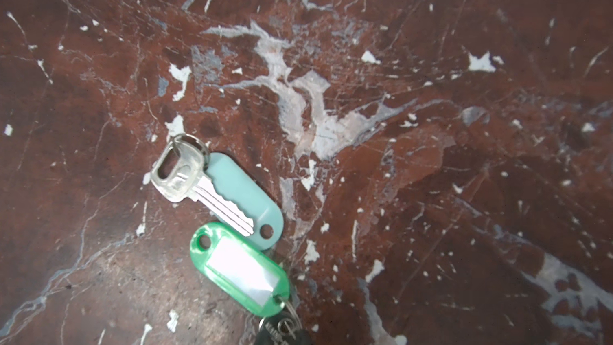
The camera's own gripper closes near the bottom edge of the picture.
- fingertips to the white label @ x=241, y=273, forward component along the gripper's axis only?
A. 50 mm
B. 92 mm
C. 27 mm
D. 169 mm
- C. 27 mm
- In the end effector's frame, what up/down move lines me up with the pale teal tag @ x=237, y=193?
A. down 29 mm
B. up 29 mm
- B. up 29 mm
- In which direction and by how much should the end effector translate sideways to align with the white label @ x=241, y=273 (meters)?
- Left 0.015 m
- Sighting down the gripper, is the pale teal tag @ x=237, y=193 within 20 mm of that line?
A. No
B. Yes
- A. No
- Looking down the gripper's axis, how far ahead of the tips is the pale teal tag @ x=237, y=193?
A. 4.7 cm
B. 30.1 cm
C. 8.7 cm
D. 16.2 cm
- A. 4.7 cm
